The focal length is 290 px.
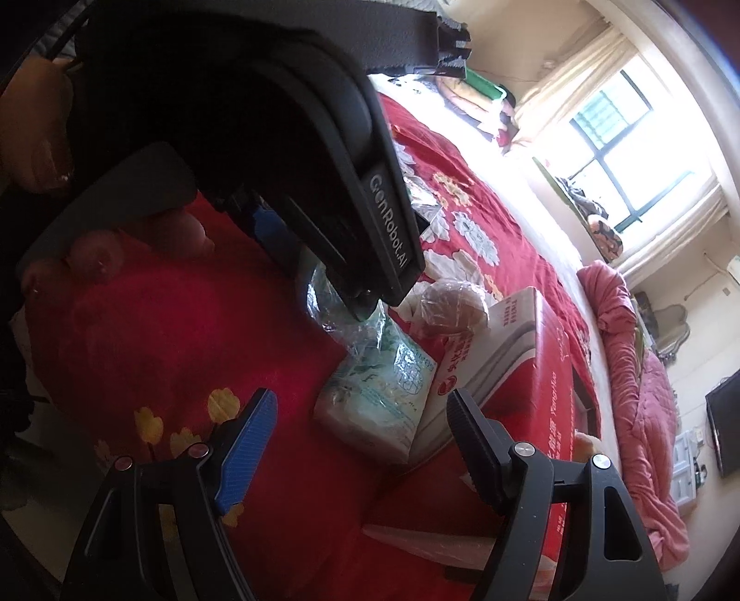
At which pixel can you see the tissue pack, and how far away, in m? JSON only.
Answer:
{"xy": [384, 398], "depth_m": 0.134}

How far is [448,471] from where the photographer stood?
10.7 cm

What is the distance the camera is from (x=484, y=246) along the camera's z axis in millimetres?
401

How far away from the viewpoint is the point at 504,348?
0.149 metres

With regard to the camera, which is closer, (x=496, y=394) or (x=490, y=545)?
(x=490, y=545)

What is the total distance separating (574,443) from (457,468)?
8.9 cm

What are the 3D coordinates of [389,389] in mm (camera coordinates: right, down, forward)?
(12, 36, 138)

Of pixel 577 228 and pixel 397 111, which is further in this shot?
pixel 577 228

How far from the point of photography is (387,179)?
0.205 feet

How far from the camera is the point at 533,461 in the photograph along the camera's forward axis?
0.208 ft

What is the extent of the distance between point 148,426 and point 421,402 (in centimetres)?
13.9

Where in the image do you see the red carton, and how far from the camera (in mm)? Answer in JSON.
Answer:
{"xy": [532, 379], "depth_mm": 118}

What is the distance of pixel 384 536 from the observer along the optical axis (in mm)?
106

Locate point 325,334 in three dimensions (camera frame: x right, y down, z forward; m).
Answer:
(-0.023, 0.010, 0.166)

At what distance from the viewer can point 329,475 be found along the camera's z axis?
0.414 ft

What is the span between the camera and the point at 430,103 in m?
1.048

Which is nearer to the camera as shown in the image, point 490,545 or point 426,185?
point 490,545

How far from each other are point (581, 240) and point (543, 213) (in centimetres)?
174.3

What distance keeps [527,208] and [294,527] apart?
1161 mm
